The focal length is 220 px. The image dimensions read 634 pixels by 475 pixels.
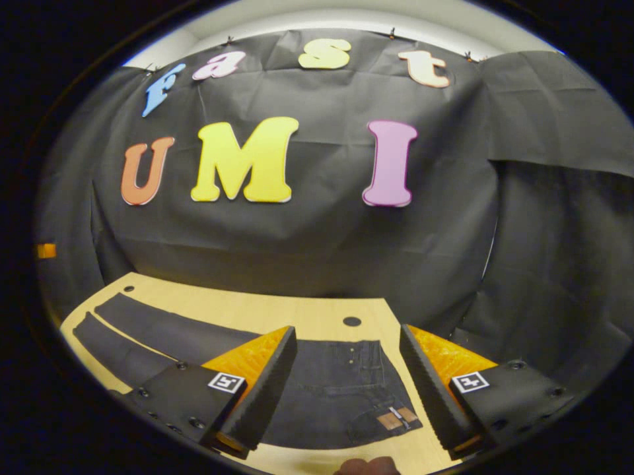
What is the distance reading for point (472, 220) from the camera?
24.81 inches

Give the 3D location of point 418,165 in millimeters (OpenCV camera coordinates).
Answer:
(325, -276, 606)

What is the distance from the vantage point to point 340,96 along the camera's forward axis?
22.50 inches

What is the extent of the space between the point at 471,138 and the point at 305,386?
0.995 metres

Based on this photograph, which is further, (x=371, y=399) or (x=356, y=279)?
(x=356, y=279)

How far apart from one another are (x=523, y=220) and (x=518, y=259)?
17.9cm

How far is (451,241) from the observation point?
661 mm

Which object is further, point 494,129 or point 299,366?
point 494,129

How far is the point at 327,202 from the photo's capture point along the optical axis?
639mm

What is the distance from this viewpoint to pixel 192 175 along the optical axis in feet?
2.038

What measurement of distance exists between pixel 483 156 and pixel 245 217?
90.3cm

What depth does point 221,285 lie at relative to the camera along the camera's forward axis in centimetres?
70.7

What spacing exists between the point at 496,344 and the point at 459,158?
93.0 centimetres

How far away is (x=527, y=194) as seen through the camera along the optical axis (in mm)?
489

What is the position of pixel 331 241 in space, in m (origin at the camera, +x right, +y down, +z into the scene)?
(0.046, 0.013, 0.667)

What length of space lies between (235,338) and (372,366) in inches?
12.99

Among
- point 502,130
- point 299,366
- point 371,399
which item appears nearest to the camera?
point 371,399

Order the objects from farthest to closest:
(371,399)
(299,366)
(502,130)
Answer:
(502,130)
(299,366)
(371,399)

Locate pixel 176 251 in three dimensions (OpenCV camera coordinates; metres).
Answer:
(-0.534, 0.052, 0.669)

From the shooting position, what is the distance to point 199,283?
2.306ft

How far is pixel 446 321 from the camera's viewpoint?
0.754m

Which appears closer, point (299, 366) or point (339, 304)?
point (299, 366)

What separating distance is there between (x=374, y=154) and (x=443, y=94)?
0.443 m
